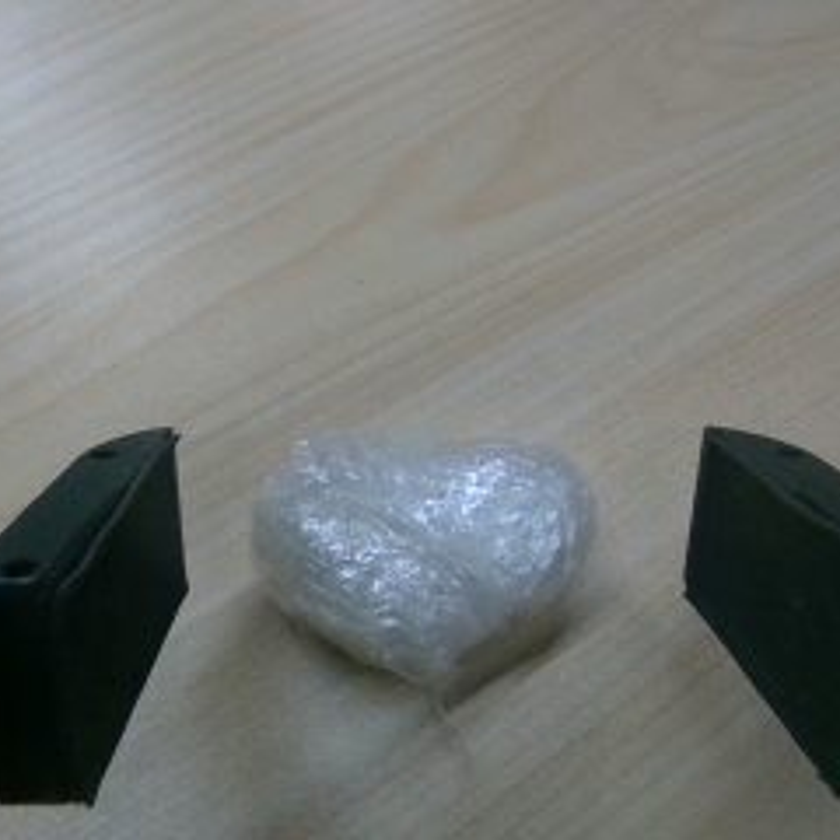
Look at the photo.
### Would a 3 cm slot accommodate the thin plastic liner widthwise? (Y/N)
N

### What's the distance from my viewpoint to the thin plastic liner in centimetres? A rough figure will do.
10 cm

